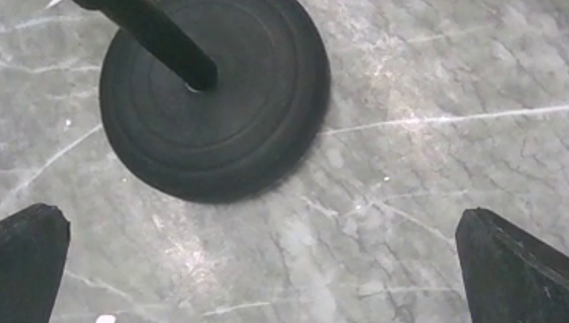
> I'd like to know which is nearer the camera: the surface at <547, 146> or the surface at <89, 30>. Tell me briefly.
Going with the surface at <547, 146>.
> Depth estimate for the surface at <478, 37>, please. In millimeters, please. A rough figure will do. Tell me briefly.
Close to 317 mm.
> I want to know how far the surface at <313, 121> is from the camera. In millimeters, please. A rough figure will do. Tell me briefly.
The camera is 316 mm from the surface at <313, 121>.
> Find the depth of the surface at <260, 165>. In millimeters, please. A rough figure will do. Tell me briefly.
Maybe 313 mm.
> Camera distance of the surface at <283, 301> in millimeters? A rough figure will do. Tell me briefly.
311 mm from the camera.
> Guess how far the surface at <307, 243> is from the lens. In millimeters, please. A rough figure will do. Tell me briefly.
The surface at <307, 243> sits about 315 mm away.
